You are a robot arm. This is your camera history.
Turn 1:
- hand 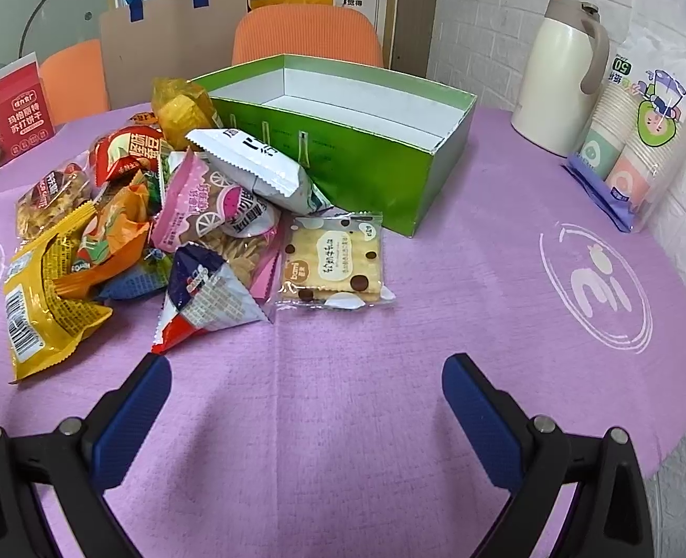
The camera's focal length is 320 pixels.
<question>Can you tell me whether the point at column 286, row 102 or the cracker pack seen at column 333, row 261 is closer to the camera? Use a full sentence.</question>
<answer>When the point at column 286, row 102 and the cracker pack seen at column 333, row 261 are compared by distance to the camera, the closer is the cracker pack seen at column 333, row 261.</answer>
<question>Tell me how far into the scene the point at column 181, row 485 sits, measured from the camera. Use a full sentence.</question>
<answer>The image puts the point at column 181, row 485 at a depth of 4.1 inches.</answer>
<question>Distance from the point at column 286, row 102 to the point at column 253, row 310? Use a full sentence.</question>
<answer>Measured in 3D, the distance from the point at column 253, row 310 to the point at column 286, row 102 is 13.2 inches.</answer>
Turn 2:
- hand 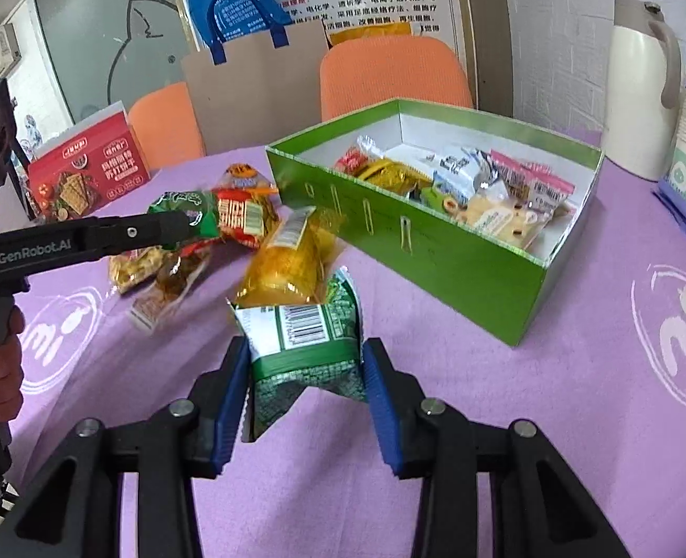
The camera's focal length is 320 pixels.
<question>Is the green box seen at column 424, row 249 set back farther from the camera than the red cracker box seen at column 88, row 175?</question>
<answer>no</answer>
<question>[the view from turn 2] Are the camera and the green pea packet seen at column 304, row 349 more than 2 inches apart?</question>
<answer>yes</answer>
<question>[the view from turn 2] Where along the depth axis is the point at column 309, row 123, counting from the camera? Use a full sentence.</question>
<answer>The point at column 309, row 123 sits 30.6 inches from the camera.</answer>
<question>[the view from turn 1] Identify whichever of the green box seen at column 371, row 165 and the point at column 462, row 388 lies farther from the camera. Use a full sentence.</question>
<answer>For the green box seen at column 371, row 165 versus the point at column 462, row 388, the deeper object is the green box seen at column 371, row 165.</answer>
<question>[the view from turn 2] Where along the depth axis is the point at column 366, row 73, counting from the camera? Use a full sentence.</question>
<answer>The point at column 366, row 73 has a depth from the camera of 24.0 inches.</answer>
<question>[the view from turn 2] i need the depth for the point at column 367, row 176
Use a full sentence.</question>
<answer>Measured from the camera, the point at column 367, row 176 is 10.5 inches away.</answer>
